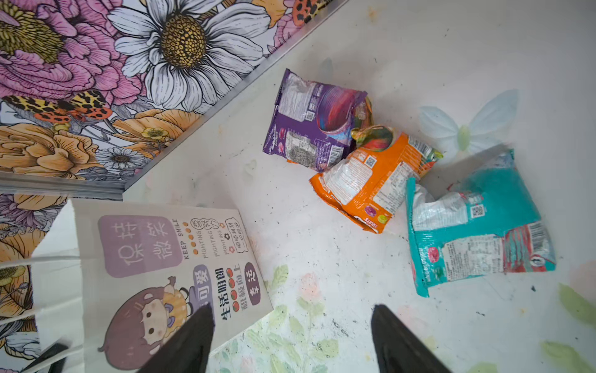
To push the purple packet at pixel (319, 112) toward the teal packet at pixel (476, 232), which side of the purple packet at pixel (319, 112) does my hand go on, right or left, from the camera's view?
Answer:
left
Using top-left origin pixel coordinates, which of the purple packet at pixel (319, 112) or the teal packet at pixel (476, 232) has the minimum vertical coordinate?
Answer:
the purple packet
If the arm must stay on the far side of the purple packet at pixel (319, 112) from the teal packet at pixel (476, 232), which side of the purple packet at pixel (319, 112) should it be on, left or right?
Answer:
left
